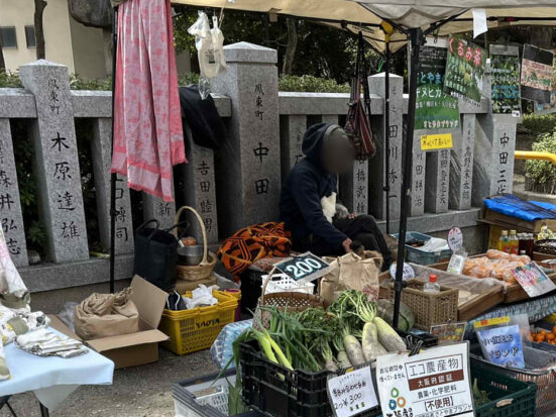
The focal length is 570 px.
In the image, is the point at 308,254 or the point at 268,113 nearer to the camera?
the point at 308,254

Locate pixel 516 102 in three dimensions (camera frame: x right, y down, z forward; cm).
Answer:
(209, -93, 521)

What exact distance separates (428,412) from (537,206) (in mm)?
5166

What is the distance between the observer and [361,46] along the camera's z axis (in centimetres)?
590

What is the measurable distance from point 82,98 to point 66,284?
5.34 feet

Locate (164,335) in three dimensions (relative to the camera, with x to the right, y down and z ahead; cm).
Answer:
(-89, 100, 445)

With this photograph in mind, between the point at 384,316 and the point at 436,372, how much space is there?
903 mm

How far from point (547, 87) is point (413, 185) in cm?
257

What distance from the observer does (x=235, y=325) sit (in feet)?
12.5

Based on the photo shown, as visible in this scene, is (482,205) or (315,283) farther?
(482,205)

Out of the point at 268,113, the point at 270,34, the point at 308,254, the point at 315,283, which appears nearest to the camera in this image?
the point at 308,254

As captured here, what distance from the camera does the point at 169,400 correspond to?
3.98 meters

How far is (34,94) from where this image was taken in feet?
15.4

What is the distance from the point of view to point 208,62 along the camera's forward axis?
4.49 m

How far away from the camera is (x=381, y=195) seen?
23.8 feet

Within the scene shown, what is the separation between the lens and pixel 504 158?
8.30 metres

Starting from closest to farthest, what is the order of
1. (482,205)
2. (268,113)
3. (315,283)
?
(315,283), (268,113), (482,205)

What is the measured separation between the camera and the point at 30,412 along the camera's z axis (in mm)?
3765

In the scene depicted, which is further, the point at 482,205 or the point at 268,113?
the point at 482,205

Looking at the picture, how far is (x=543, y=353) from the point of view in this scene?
14.0ft

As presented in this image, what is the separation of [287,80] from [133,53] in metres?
3.29

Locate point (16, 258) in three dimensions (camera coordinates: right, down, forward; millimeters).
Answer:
(-2188, 422, 4683)

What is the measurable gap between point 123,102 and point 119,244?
1.49m
